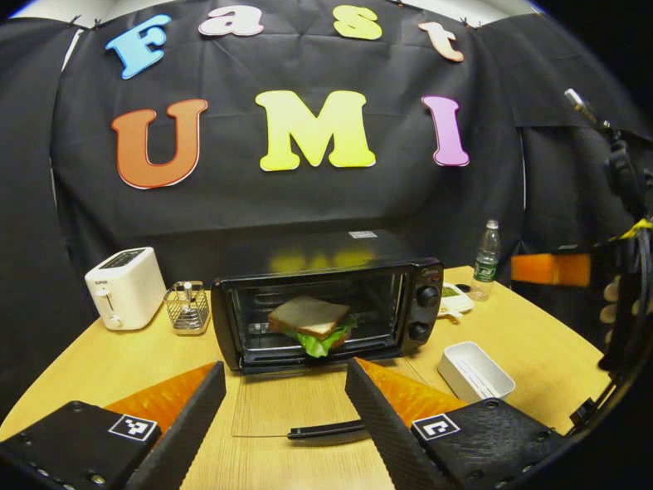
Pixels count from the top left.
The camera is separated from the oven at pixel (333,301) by 45.5 cm.
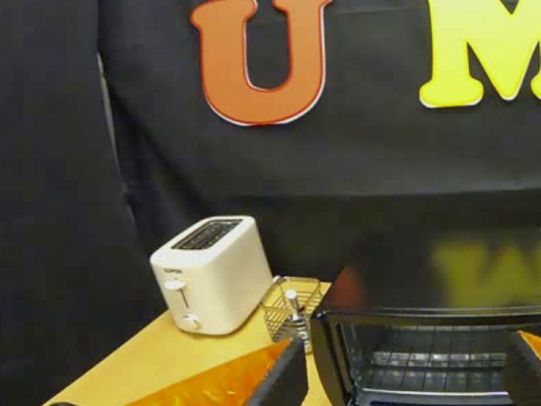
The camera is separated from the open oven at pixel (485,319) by 31.3 cm.
